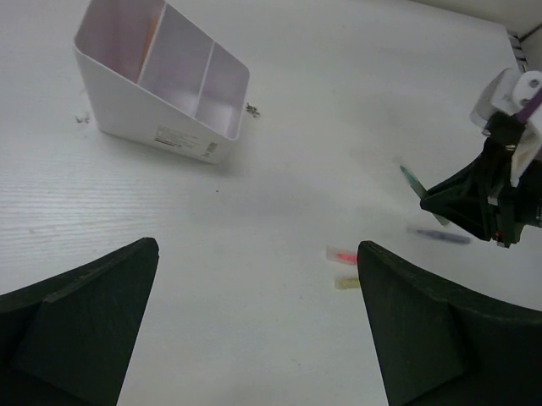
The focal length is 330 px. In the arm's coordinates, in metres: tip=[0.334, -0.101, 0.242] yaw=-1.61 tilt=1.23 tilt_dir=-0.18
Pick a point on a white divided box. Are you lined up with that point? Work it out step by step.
White divided box: at (166, 89)
Where the gripper would land, going straight down: (184, 286)
Error right in the image ≈ -0.043 m
Error up in the image ≈ 0.224 m
Image right, in the arm's axes = (cos(yaw), sin(yaw)) = (cos(-1.61), sin(-1.61)) = (-0.039, -0.999)
Image up, in the arm's axes = (-sin(yaw), cos(yaw)) = (0.999, -0.039)
Move = error right * image right + error up * image up = -0.043 * (-0.039, -0.999) + 0.224 * (0.999, -0.039) = (0.225, 0.034) m
New position = tip + move = (0.334, -0.101) + (0.225, 0.034) = (0.559, -0.067) m
Distance to move = sqrt(0.225^2 + 0.034^2) = 0.228 m
Lined up (within 0.02 m)? 0.228 >= 0.02, so no
